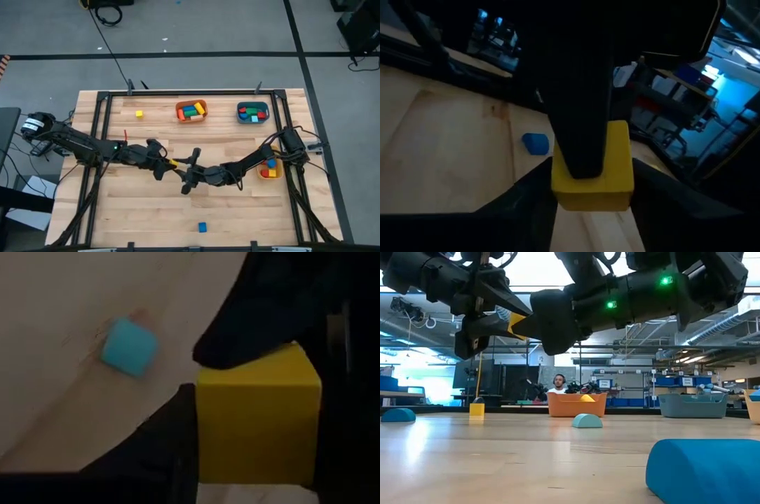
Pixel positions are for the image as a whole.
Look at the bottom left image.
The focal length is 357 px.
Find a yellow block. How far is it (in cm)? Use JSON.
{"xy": [259, 414], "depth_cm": 8.2}
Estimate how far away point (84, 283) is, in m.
0.25
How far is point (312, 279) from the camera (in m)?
0.11
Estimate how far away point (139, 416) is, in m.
0.24
